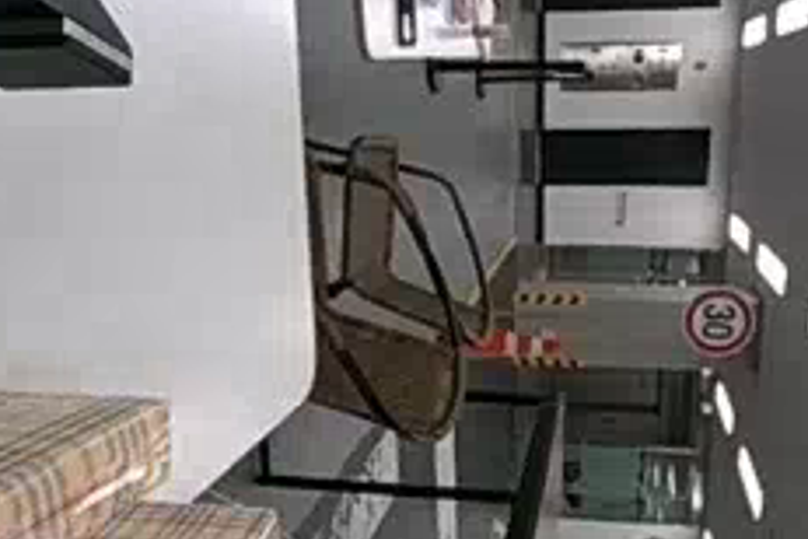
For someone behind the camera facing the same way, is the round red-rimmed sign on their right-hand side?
Yes
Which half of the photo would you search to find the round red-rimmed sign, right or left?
Right
